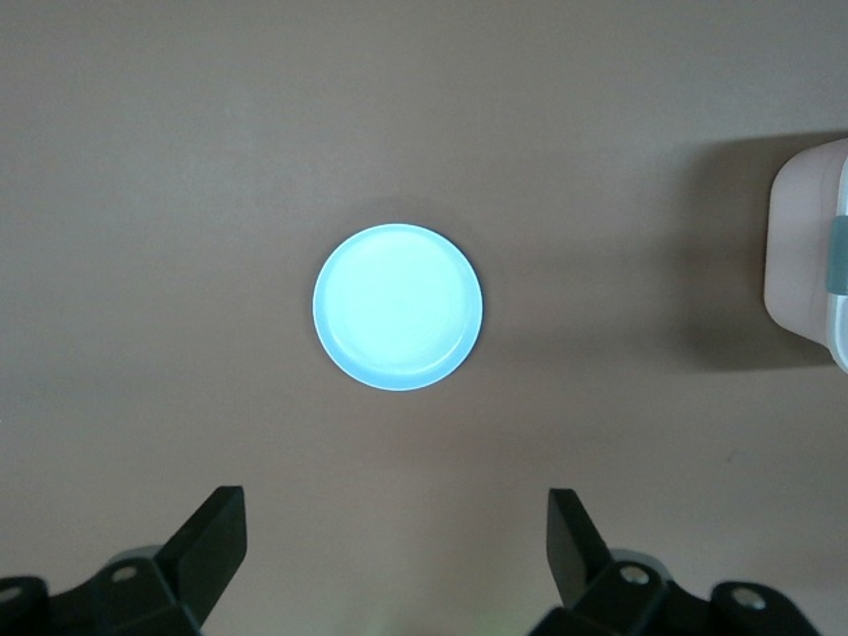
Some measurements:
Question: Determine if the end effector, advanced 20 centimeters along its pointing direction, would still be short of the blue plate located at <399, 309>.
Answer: yes

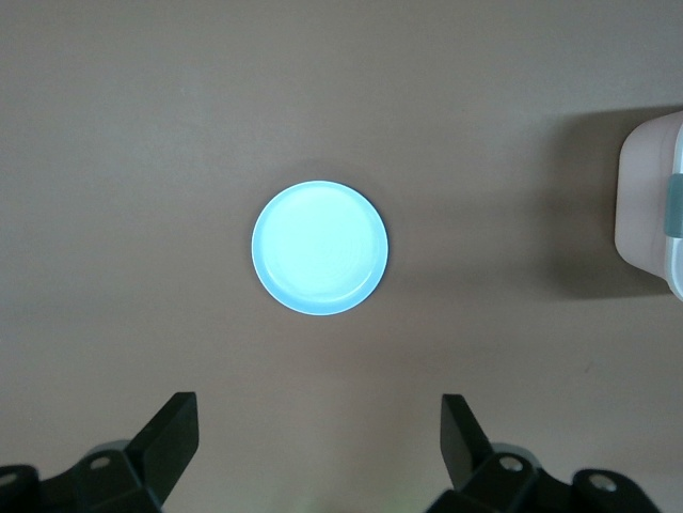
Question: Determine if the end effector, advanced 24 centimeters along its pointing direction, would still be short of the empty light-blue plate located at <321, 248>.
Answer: yes

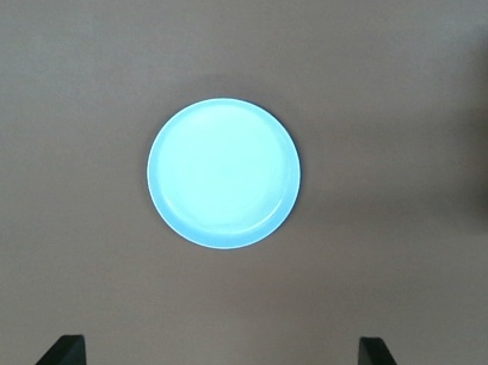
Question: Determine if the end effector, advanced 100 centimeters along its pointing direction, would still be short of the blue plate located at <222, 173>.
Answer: no

